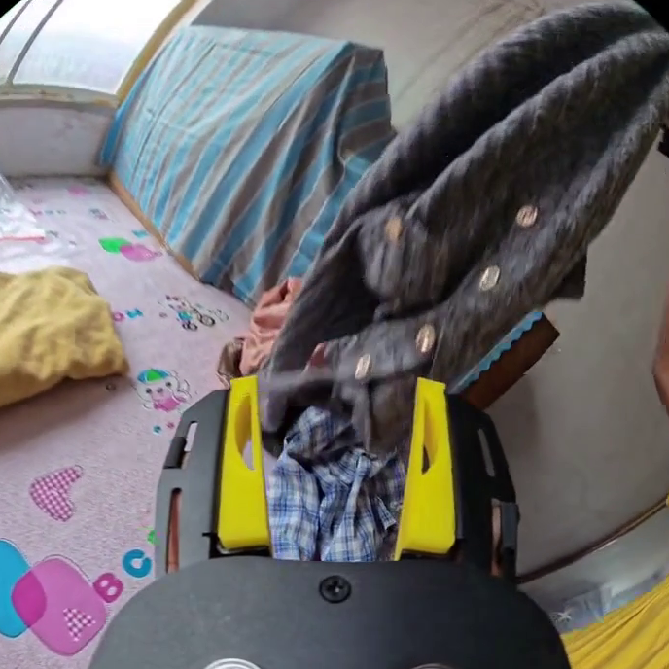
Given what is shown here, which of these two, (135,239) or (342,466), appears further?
(135,239)

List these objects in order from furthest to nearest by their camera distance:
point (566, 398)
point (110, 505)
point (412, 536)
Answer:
point (566, 398), point (110, 505), point (412, 536)

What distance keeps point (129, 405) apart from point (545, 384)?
1831 millimetres

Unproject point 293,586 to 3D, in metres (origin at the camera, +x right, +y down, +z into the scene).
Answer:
(-0.008, 0.050, 0.039)

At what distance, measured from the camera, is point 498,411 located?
1.42m

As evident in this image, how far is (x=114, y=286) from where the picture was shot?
25.89 inches

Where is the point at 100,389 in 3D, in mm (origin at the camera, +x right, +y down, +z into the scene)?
(-467, 89, 418)

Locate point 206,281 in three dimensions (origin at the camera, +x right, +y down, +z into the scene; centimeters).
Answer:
(-48.1, -21.4, 97.7)

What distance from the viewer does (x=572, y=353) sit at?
1.19 metres

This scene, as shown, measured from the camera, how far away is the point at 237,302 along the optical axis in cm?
100.1

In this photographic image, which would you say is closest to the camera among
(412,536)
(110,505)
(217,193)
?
(412,536)

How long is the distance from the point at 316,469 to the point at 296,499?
73 mm

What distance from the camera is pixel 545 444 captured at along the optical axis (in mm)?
1277

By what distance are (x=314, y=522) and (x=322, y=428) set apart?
0.18 metres

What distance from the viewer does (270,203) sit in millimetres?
850

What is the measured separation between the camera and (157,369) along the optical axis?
1.798ft

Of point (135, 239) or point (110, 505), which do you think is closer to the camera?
point (110, 505)

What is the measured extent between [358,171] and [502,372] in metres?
0.78

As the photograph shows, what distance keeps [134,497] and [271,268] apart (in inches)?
31.79

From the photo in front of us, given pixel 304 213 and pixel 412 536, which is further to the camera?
pixel 304 213

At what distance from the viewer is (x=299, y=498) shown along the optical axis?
1.478 ft

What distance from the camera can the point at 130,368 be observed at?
1.655 feet

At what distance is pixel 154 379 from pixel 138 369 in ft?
0.15
